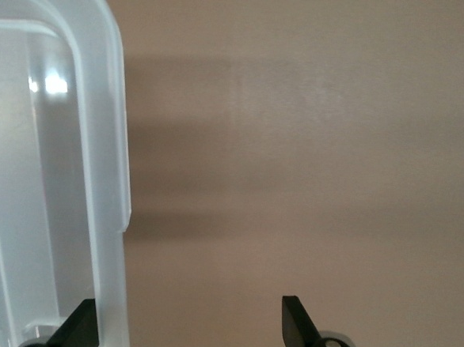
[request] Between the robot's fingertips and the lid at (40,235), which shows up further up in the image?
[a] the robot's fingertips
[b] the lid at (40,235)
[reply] [b]
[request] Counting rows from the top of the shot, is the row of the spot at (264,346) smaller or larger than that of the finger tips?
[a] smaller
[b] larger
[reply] [b]
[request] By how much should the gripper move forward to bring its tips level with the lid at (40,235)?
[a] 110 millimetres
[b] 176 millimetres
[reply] [a]
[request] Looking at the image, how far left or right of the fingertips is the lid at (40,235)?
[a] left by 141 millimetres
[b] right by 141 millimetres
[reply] [a]
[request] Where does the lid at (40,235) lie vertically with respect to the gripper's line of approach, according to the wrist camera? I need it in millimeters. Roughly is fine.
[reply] up by 8 millimetres
